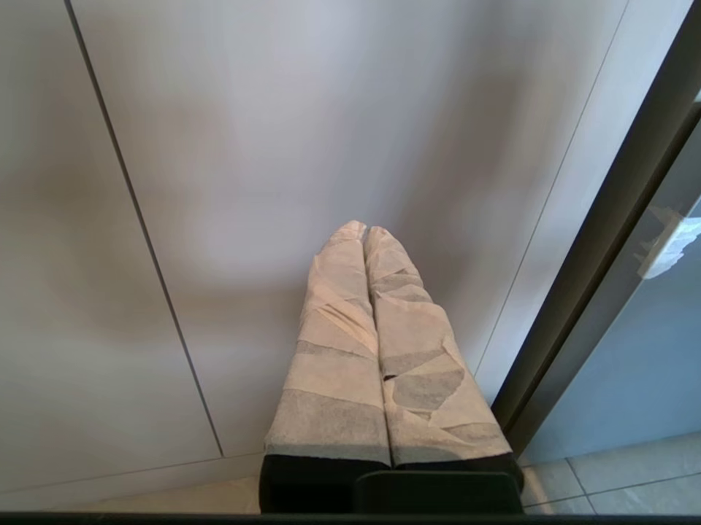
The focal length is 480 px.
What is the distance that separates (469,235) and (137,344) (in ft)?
1.434

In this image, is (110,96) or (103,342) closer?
(110,96)

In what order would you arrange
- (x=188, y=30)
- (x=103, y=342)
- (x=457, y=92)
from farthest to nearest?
1. (x=103, y=342)
2. (x=457, y=92)
3. (x=188, y=30)

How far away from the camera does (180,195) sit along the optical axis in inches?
18.01

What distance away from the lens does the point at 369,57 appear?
410mm

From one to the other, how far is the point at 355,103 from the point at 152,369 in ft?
1.471

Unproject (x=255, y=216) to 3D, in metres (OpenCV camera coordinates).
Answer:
(-0.101, -0.048, 0.497)

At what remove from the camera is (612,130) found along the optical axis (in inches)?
20.91

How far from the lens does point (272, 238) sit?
52.4 centimetres

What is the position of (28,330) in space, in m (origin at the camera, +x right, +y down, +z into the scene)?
(-0.375, 0.079, 0.531)

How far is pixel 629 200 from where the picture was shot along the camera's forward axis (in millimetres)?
597

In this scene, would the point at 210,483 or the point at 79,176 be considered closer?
the point at 79,176

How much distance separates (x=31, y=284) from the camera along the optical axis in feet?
1.597

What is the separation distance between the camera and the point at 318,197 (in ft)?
1.640

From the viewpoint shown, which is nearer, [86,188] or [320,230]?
[86,188]

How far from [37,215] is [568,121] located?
1.745 ft

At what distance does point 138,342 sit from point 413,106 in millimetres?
434

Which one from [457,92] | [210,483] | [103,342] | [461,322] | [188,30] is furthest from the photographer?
[210,483]

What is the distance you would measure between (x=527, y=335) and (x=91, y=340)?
2.278 ft

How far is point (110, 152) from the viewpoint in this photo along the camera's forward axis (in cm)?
40.8

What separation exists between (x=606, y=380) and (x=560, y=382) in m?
0.070

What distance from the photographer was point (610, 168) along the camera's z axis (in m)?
0.620

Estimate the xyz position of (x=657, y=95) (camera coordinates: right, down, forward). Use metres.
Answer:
(0.323, -0.177, 0.531)
